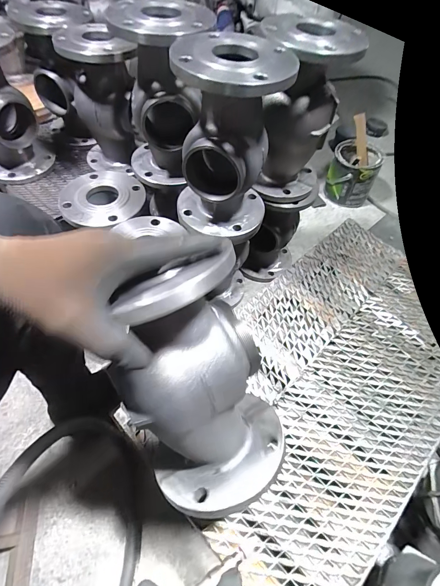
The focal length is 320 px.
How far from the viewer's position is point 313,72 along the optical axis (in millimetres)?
516

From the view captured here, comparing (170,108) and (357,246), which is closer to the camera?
(170,108)

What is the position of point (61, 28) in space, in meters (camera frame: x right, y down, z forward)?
(-0.344, -0.575, 0.683)

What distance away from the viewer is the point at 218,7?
1093 millimetres

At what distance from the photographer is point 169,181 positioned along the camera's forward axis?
2.240ft

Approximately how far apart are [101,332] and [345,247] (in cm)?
65.6

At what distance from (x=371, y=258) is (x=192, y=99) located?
0.51 meters

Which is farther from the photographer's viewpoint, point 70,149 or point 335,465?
point 70,149

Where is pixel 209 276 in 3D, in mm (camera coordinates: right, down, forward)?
(-9, -14, 258)

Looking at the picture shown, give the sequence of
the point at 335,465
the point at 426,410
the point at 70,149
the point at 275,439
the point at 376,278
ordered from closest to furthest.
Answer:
the point at 275,439 < the point at 335,465 < the point at 426,410 < the point at 376,278 < the point at 70,149

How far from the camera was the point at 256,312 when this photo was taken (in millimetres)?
621

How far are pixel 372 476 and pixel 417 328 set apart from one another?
1.014 ft

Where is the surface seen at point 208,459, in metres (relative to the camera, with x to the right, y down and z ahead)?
(-0.013, 0.198, 0.376)

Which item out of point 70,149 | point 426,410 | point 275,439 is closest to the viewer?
point 275,439

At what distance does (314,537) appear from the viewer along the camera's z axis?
0.43 m

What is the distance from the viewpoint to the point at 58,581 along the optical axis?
530mm

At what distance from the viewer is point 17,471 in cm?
41.4

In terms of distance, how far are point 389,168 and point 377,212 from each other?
0.26 m

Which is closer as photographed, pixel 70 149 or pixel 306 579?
pixel 306 579

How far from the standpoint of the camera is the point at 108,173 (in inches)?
28.60

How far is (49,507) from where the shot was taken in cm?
58.5

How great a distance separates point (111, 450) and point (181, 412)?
43.6 cm

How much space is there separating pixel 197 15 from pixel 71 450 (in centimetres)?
82.4
